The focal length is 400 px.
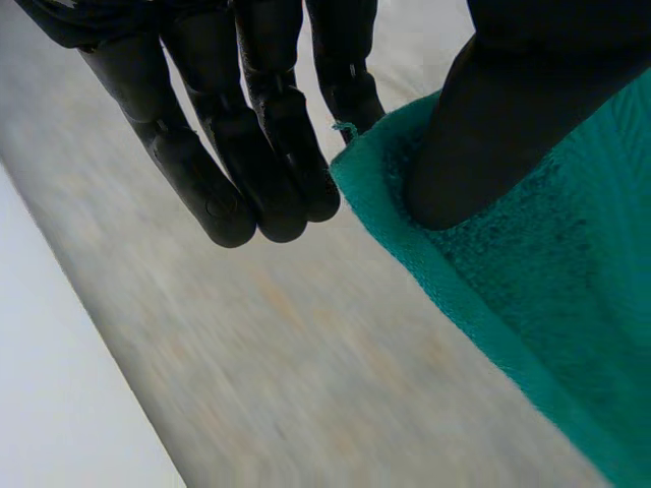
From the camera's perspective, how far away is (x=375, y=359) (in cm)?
47.2

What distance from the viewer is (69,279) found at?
63.6 centimetres

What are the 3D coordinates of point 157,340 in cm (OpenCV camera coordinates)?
(-23.4, 12.8, 55.0)

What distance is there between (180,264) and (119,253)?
0.119 metres

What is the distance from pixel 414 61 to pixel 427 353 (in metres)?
0.435

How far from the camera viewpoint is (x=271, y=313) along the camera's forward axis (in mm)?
521

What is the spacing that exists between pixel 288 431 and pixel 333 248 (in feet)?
0.757

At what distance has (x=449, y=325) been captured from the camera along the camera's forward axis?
18.40 inches

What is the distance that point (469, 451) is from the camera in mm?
419

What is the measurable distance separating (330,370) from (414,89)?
1.384 ft

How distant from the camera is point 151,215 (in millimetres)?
627

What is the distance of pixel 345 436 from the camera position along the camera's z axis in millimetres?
451

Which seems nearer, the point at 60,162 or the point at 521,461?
the point at 521,461

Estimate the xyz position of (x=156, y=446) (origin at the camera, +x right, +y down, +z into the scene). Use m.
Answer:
(-0.213, 0.250, 0.496)

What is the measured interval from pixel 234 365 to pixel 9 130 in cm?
70.8

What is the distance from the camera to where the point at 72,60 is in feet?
2.669

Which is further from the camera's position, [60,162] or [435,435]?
[60,162]

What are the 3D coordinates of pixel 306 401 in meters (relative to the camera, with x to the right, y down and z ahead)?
(-0.023, 0.183, 0.473)

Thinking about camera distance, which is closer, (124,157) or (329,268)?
(329,268)

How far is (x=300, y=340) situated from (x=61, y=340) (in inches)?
13.22

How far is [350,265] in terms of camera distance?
1.699 ft
